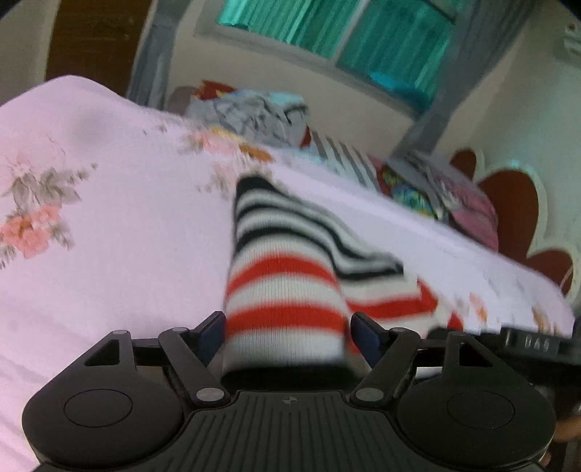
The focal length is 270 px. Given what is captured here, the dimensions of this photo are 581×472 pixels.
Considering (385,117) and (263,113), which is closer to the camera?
(263,113)

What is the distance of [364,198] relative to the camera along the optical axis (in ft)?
1.514

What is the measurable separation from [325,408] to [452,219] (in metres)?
1.153

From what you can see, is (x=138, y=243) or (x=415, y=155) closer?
(x=138, y=243)

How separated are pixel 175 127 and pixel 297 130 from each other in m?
0.956

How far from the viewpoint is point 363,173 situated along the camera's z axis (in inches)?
55.02

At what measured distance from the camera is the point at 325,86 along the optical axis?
4.700 feet

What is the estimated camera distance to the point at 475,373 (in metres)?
0.061

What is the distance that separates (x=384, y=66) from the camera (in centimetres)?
144.0

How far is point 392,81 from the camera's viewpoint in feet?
4.975

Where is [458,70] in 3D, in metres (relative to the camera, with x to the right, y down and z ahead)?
(1.120, -1.224, 1.256)

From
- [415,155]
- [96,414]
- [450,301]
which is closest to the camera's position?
[96,414]

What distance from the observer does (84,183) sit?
20.9cm

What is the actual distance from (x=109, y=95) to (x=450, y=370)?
0.532 metres

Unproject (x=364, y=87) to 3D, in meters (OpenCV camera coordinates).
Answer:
(0.465, -1.051, 1.461)

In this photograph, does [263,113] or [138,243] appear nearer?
[138,243]

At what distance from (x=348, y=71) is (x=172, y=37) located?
109.0cm

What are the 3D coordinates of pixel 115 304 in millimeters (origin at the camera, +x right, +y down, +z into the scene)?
(-125, 37, 161)

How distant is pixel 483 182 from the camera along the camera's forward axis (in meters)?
1.420

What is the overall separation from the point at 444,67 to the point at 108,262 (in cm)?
206.0

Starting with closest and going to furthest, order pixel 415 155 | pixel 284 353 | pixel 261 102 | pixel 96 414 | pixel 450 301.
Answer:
pixel 96 414 → pixel 284 353 → pixel 450 301 → pixel 261 102 → pixel 415 155

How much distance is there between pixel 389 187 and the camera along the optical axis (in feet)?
4.393

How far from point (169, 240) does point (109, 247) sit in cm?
5.5
